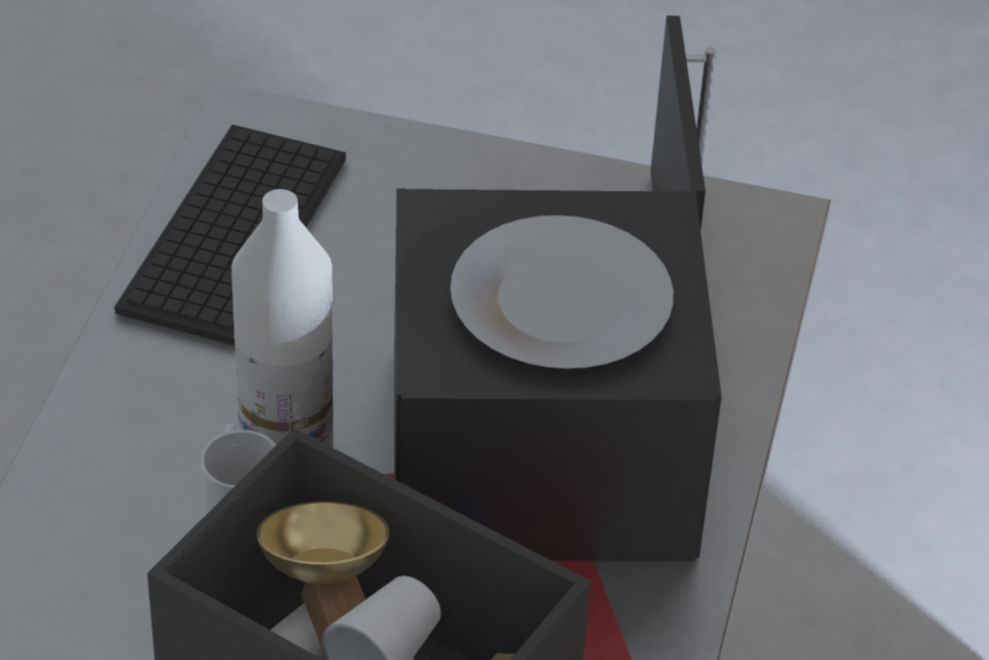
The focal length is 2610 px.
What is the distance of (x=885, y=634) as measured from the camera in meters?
3.28

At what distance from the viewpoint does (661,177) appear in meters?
2.66

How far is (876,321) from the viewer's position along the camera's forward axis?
3.69 meters

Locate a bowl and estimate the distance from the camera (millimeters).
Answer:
(323,540), 2214 millimeters

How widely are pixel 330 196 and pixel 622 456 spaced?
583 mm

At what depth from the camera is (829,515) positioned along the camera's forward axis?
11.223ft

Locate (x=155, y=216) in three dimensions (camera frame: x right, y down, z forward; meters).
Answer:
(-0.349, -0.117, 2.684)

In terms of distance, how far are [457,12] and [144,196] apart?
65.1 centimetres

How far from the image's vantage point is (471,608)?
2228 millimetres

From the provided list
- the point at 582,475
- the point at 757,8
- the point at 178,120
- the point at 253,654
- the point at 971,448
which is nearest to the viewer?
the point at 253,654

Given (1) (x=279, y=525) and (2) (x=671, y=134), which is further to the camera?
(2) (x=671, y=134)

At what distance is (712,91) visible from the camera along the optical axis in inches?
159.49

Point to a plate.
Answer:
[562, 291]

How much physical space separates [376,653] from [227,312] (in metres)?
0.54

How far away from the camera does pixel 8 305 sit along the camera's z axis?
364.9 centimetres

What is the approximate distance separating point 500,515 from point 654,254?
10.67 inches

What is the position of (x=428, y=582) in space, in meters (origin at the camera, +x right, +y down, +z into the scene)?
(-0.057, 0.217, 2.242)

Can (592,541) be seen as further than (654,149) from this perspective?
No

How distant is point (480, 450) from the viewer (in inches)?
88.96
